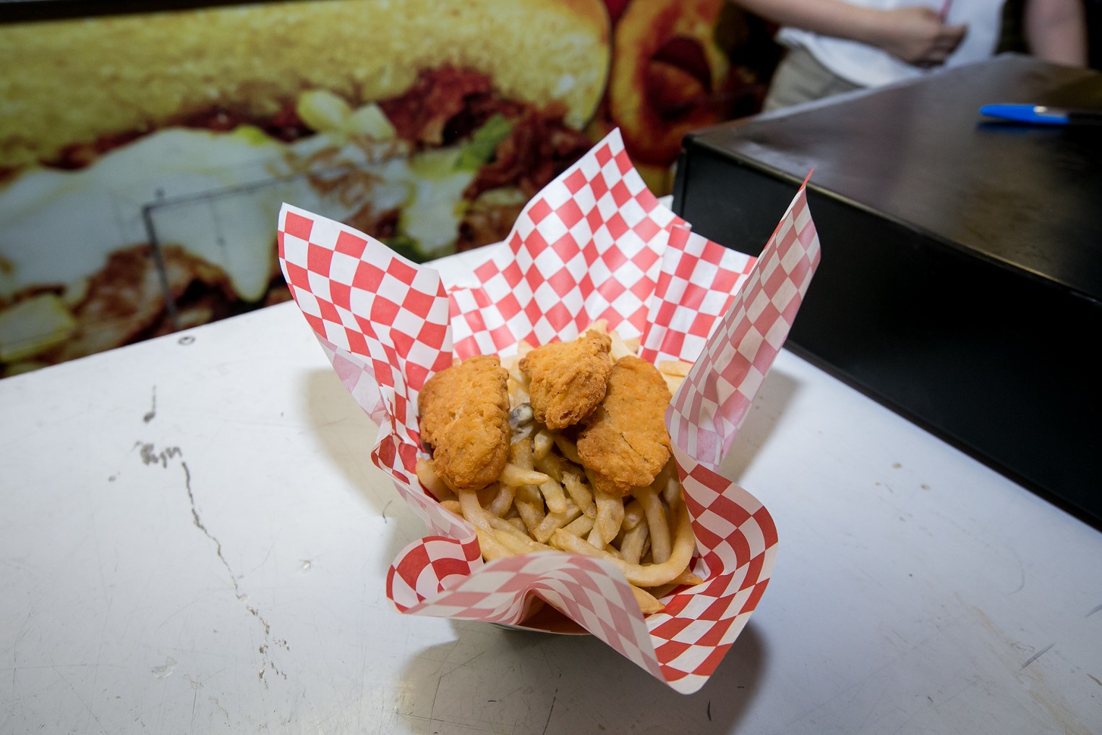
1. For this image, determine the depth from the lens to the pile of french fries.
0.379 m
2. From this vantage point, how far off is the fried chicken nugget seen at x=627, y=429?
0.367 m
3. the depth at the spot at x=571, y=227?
0.460 m
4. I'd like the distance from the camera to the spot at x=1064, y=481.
0.426 m
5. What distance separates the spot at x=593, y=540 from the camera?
0.361 m
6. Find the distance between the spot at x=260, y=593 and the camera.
0.388 m
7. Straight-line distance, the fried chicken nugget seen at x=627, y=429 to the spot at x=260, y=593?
0.173 m
